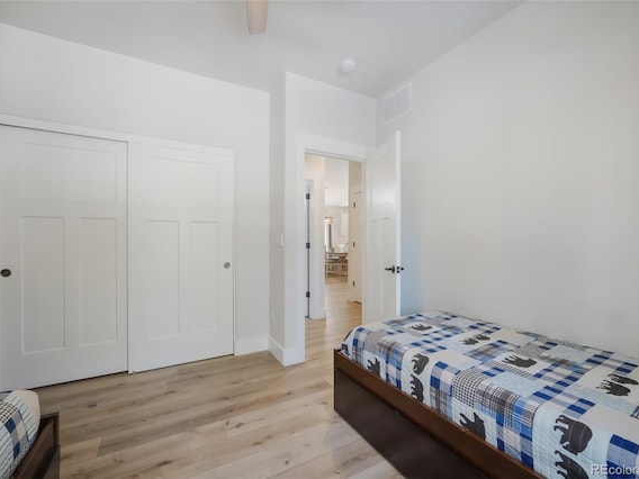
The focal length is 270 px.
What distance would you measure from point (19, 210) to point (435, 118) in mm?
3440

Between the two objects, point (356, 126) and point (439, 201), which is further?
point (356, 126)

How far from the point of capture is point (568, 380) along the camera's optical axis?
1.17 meters

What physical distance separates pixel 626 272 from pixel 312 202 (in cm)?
318

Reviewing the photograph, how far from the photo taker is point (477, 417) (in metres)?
1.08

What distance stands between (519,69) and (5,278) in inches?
156

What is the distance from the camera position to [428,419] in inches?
48.6

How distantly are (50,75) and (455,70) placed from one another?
323cm

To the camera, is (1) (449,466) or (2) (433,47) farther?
(2) (433,47)

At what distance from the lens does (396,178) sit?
7.72ft

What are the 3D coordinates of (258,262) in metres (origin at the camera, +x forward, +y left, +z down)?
(2.77, 0.66, 0.25)

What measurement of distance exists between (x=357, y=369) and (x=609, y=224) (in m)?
1.61

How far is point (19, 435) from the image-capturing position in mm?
799

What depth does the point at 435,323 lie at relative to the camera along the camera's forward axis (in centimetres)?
191

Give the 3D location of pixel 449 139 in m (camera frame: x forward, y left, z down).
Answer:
(2.36, -1.10, -0.85)

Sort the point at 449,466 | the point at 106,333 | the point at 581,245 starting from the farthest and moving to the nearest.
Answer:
the point at 106,333
the point at 581,245
the point at 449,466

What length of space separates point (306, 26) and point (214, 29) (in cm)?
69

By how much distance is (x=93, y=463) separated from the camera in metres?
1.30

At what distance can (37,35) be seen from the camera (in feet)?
6.16

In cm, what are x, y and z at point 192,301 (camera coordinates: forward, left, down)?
(245, 121, 60)

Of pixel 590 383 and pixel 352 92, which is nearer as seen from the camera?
pixel 590 383

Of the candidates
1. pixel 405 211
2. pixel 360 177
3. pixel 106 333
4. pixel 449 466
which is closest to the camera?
pixel 449 466

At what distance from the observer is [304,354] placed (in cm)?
258
